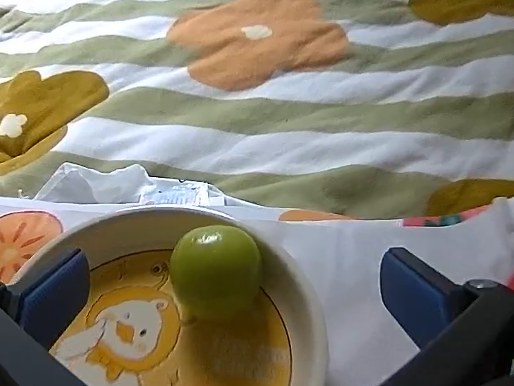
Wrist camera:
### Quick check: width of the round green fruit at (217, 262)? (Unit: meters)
0.052 meters.

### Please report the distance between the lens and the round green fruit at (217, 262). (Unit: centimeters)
28.4 centimeters.

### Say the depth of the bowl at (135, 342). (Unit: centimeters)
29.6 centimeters.

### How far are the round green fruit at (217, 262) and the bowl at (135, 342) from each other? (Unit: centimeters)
7.5 centimeters.

